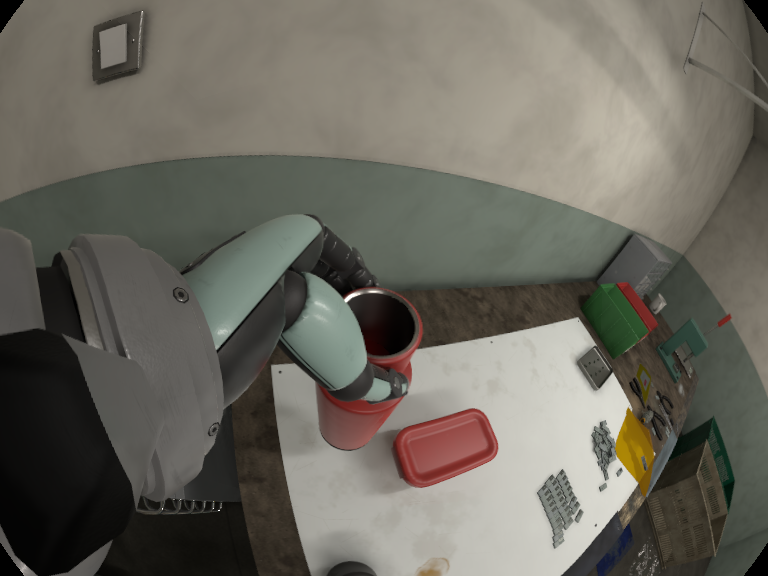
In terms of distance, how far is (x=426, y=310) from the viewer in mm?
639

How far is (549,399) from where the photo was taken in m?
0.536

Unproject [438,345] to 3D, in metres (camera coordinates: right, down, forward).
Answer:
(0.116, 0.123, 0.577)

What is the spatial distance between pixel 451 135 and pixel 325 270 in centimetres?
36.9

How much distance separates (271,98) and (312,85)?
0.192ft

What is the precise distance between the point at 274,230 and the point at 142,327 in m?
0.069

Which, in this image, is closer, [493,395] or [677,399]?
[493,395]

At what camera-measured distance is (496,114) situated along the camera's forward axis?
15.44 inches

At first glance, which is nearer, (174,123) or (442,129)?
(174,123)

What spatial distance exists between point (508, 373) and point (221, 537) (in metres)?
1.164

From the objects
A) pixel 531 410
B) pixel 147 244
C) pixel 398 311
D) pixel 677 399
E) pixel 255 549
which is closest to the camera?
pixel 398 311

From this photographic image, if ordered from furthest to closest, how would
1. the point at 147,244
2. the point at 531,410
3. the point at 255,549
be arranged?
the point at 531,410 → the point at 147,244 → the point at 255,549

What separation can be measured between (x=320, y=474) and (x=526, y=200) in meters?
0.683

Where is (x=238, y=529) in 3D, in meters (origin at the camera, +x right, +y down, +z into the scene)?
(-0.548, 0.910, 0.660)

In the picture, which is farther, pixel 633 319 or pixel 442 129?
pixel 633 319

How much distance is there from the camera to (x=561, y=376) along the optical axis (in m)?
0.593

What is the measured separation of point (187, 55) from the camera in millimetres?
201

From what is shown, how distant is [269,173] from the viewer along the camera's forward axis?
0.376 metres

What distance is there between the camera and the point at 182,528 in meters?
0.569

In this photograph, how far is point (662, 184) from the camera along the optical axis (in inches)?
26.09

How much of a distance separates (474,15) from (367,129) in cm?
25.5

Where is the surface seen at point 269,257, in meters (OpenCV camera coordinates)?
(-0.036, -0.010, 0.081)

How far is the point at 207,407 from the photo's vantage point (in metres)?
0.045
